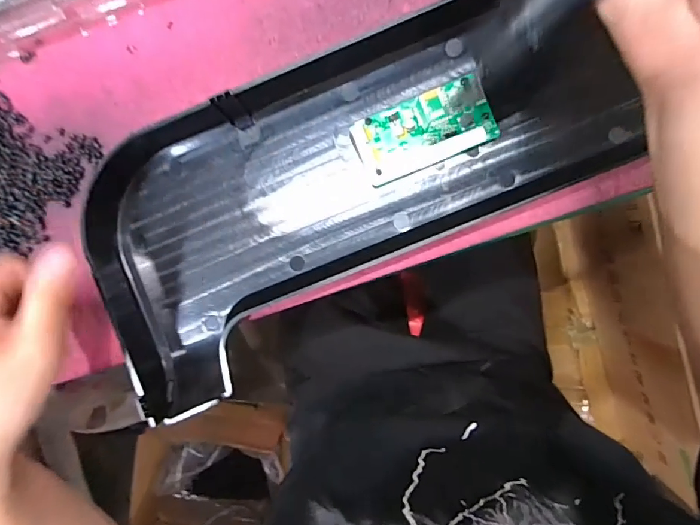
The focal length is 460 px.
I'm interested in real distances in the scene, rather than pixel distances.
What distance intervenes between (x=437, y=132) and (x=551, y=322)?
0.696 metres

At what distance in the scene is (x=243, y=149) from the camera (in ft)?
1.098

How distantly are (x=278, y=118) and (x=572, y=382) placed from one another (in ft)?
2.667

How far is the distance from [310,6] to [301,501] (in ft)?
1.224

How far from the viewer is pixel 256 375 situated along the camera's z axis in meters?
1.149

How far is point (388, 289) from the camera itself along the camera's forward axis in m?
0.606

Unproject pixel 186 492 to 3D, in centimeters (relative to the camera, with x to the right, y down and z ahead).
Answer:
(-35.8, 50.5, 99.1)

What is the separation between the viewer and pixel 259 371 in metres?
1.152

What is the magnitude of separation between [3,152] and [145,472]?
76.2 cm

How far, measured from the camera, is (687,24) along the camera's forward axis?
0.187 m

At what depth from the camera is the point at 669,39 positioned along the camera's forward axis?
194 mm

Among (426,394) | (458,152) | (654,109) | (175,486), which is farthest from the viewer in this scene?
(175,486)

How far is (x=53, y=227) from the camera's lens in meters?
0.347

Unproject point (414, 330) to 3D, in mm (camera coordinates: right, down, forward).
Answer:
(92, 97, 652)

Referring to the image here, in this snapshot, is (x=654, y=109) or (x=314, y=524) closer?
(x=654, y=109)

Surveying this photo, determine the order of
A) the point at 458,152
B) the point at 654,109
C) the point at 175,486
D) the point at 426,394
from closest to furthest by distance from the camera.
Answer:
the point at 654,109
the point at 458,152
the point at 426,394
the point at 175,486

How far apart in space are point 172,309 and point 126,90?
0.169 m

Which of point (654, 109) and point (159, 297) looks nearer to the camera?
point (654, 109)

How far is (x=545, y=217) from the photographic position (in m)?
0.327

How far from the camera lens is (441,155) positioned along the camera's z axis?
0.325 meters

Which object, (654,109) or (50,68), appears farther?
(50,68)

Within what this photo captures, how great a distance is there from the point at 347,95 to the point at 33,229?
25.8 centimetres

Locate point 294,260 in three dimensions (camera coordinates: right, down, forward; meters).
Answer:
(-0.041, -0.001, 0.335)
